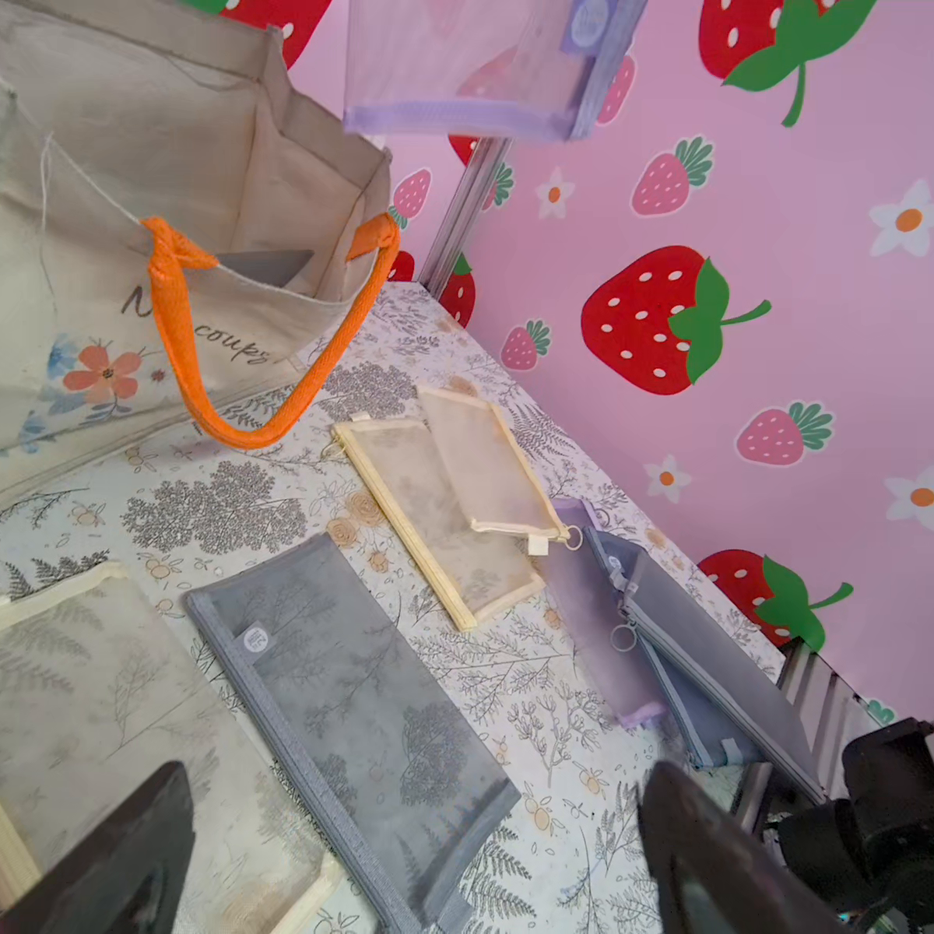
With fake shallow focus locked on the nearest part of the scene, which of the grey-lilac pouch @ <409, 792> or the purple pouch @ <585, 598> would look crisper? The grey-lilac pouch.
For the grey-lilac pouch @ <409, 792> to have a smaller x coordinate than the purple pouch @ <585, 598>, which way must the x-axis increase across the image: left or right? Right.
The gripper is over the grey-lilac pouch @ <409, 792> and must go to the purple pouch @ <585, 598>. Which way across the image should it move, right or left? Right.
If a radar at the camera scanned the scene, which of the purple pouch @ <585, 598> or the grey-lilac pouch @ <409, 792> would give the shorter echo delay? The grey-lilac pouch.
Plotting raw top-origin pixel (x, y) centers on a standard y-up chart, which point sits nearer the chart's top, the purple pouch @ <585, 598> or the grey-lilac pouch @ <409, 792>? The grey-lilac pouch.
